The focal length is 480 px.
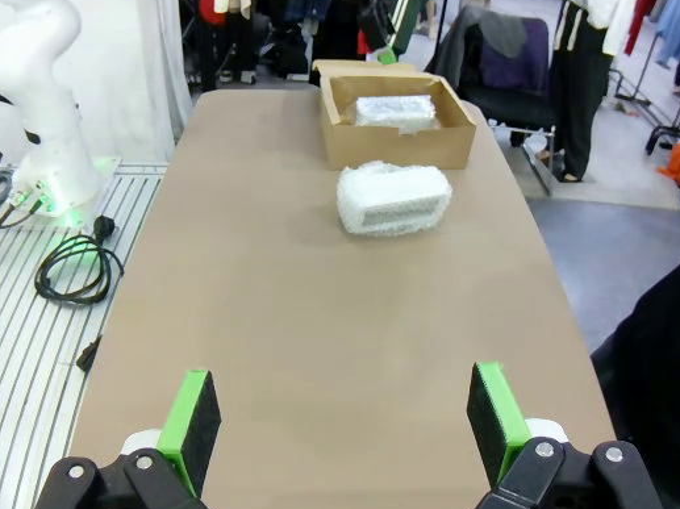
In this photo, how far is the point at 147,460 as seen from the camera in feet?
0.294

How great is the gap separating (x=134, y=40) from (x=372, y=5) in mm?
1073

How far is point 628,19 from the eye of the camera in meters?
1.708

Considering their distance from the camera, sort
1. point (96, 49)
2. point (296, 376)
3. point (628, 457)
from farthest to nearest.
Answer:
point (96, 49) → point (296, 376) → point (628, 457)

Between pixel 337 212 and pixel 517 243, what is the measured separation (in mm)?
272

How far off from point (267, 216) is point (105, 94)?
46.85 inches

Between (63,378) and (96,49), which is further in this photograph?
(96,49)

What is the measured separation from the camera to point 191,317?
0.550 meters

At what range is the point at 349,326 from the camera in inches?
21.98

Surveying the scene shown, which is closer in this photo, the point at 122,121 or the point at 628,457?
the point at 628,457

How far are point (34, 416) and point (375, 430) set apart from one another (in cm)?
47.9

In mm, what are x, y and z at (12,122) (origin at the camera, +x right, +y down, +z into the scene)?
(-1211, -480, 1433)

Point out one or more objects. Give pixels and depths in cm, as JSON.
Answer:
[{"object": "box", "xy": [395, 147], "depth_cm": 75.6}]

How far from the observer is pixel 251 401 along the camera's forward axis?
481 mm

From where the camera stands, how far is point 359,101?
2.734 ft

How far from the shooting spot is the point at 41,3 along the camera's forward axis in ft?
1.931

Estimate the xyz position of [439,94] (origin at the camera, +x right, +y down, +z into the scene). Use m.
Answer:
(0.193, -0.308, 0.876)

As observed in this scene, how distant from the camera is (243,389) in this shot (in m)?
0.489
